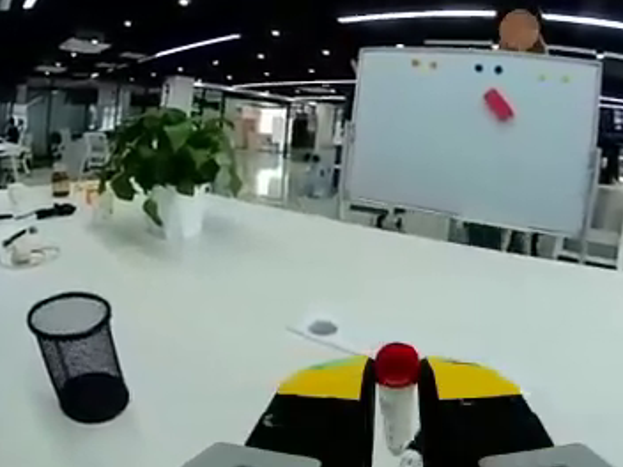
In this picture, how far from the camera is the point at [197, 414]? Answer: About 32.4 centimeters
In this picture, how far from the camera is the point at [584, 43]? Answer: About 330.2 centimeters
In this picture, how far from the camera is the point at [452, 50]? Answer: About 112.5 centimeters
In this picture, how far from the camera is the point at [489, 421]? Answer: About 6.9 centimeters
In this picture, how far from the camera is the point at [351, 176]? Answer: About 144.3 centimeters
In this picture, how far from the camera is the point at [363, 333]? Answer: About 50.2 centimeters
